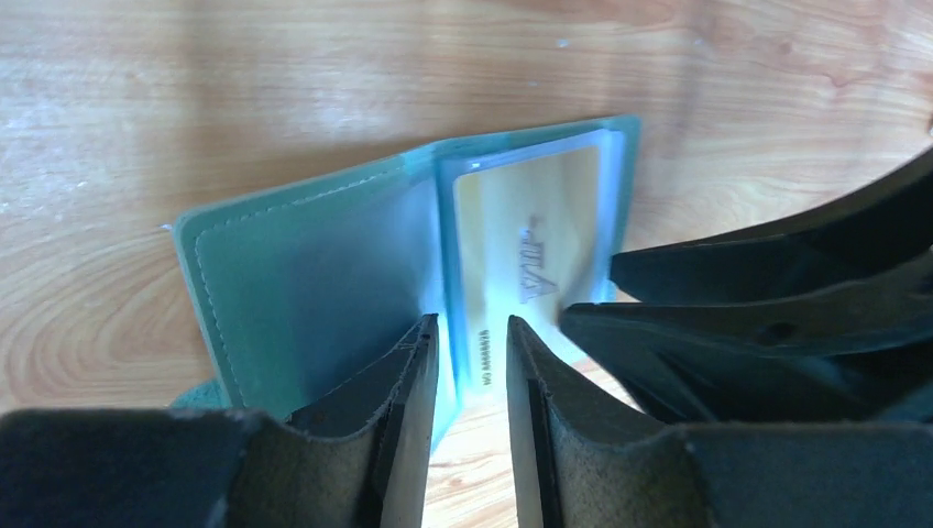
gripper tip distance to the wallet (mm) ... 51
